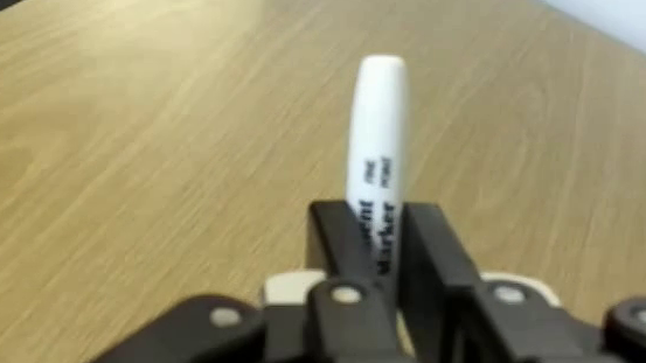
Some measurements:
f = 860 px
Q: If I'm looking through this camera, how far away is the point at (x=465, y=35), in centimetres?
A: It's roughly 70.7 centimetres from the lens.
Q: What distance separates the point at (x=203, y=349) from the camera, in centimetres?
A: It's 11.1 centimetres away.
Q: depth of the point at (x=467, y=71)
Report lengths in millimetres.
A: Roughly 657 millimetres from the viewpoint.
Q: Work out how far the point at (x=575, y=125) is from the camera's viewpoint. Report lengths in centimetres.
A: Estimated at 65.6 centimetres.
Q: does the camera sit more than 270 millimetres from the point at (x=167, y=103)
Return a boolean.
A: True
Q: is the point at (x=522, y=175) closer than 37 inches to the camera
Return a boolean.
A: True
